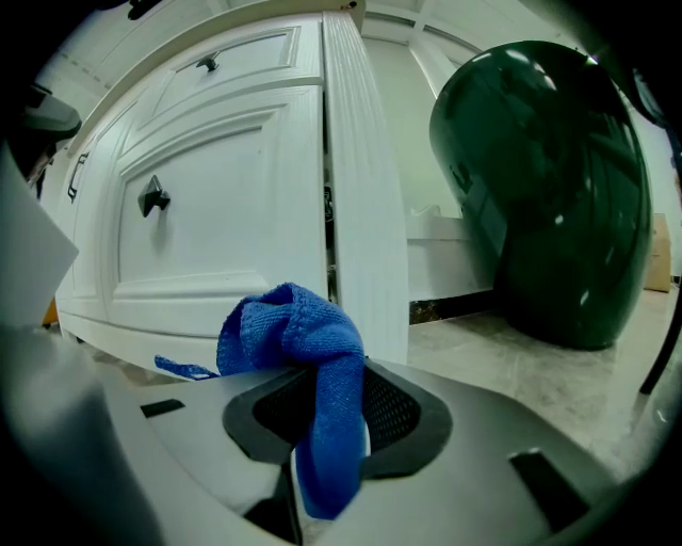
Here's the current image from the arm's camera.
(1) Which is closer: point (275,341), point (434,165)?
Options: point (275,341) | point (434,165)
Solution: point (275,341)
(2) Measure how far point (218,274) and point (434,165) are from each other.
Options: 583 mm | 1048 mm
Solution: 1048 mm
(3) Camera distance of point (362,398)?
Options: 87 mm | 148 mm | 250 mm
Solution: 87 mm
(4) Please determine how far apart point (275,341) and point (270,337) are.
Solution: 4 mm
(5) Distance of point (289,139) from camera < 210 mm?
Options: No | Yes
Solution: Yes
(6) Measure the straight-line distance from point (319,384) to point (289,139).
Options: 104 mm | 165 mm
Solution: 165 mm
